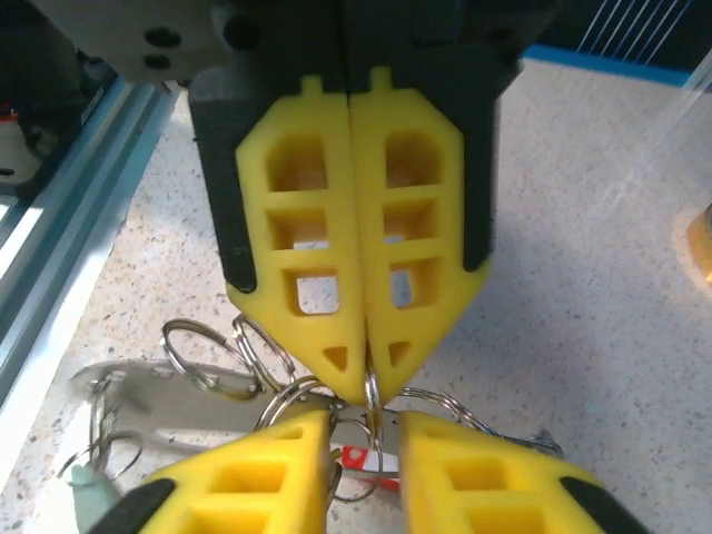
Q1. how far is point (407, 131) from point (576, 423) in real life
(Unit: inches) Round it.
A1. 9 in

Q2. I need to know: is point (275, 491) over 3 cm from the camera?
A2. yes

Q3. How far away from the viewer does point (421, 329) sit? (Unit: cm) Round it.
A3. 9 cm

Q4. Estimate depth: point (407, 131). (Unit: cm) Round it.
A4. 8 cm

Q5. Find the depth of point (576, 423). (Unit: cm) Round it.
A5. 24 cm

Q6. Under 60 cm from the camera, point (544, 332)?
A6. yes

